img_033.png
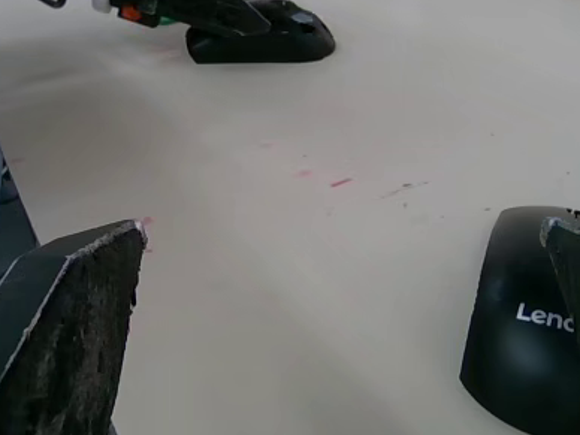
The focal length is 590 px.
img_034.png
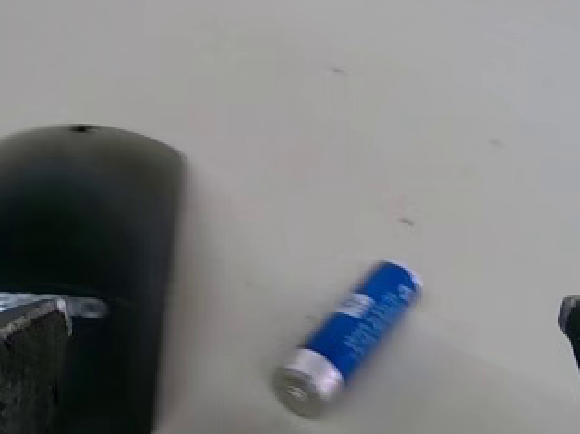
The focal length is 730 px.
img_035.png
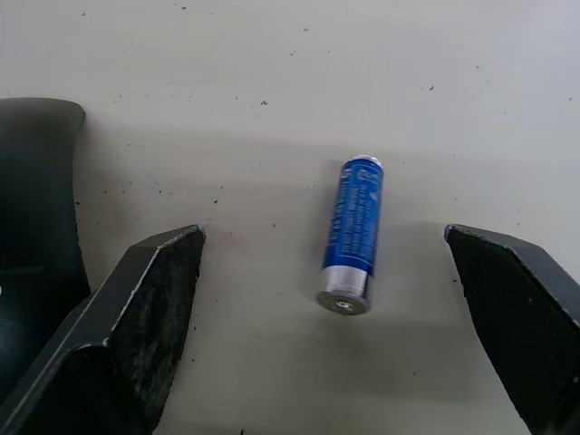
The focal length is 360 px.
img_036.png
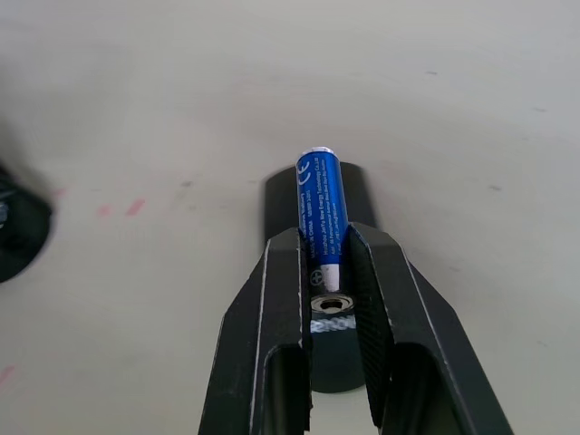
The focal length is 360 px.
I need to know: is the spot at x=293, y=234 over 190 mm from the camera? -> No
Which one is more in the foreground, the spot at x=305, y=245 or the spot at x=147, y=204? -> The spot at x=305, y=245
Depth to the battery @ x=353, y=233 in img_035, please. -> 100 mm
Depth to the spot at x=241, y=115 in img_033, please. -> 355 mm
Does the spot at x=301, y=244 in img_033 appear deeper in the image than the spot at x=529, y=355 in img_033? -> Yes
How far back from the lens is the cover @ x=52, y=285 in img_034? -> 157 mm
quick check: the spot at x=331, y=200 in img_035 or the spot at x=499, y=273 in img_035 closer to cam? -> The spot at x=499, y=273 in img_035
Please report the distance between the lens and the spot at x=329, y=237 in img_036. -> 93 mm
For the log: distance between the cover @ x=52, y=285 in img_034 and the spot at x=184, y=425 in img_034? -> 42 mm
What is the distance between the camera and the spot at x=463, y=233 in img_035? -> 92 mm
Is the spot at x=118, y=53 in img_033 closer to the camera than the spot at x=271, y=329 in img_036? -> No
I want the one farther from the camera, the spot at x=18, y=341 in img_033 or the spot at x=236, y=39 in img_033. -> The spot at x=236, y=39 in img_033
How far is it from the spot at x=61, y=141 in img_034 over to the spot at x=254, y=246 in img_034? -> 62 mm
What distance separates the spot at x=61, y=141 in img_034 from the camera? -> 205 mm
